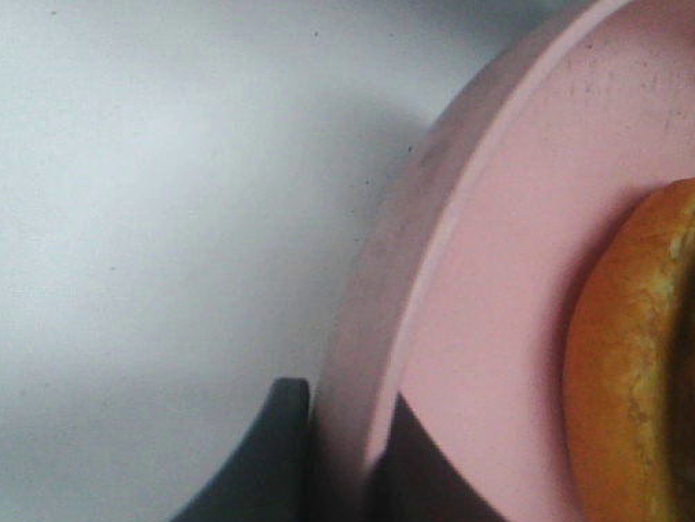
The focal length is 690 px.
Quick check: how far is the surface at (33, 307) from the surface at (220, 3)?
Answer: 10.0 cm
what's the real distance the surface at (402, 317) to the surface at (669, 292)
Answer: 7.7 cm
The surface at (220, 214) vs the surface at (608, 134): is the first one farther from the camera? True or false?
Answer: True
Camera-to-surface at (402, 317) range?
Answer: 9.4 cm
In this picture, how far from the camera is the surface at (4, 272)?
Answer: 16.8 cm
Tell me which of the surface at (33, 307) and the surface at (669, 292) sits nearer to the lens.
Answer: The surface at (669, 292)
